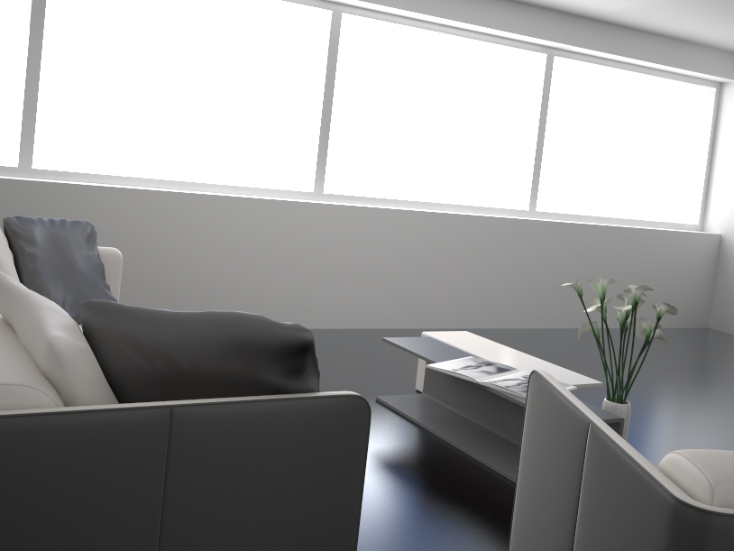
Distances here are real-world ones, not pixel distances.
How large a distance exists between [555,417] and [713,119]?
6.33m

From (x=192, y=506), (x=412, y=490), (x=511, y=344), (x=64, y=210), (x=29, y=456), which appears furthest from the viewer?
(x=511, y=344)

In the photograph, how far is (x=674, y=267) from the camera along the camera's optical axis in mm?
7149

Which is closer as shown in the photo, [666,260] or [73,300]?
[73,300]

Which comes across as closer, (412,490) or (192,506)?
(192,506)

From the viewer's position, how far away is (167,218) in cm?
489

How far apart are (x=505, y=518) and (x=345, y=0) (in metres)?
3.69

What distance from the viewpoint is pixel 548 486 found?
199 centimetres

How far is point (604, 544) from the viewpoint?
5.40ft

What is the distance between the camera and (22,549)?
144 cm

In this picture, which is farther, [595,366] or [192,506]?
[595,366]

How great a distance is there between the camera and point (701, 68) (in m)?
6.92

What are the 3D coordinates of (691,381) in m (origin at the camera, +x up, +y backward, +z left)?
(-0.67, -5.24, -2.07)

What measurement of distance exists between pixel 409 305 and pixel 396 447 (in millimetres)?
2522

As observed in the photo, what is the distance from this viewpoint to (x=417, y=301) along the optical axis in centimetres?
589

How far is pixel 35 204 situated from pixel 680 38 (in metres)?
5.29

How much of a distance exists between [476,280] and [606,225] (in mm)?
1357

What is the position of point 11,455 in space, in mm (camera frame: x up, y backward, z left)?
(-315, -1403, 624)

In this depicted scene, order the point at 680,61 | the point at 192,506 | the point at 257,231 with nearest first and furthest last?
1. the point at 192,506
2. the point at 257,231
3. the point at 680,61

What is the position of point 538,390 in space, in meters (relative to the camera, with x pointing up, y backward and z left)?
(-0.30, -2.14, -0.45)

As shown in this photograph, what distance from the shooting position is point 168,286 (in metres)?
4.97

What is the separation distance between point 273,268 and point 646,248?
3450 millimetres

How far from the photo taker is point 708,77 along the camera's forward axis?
7.10 meters
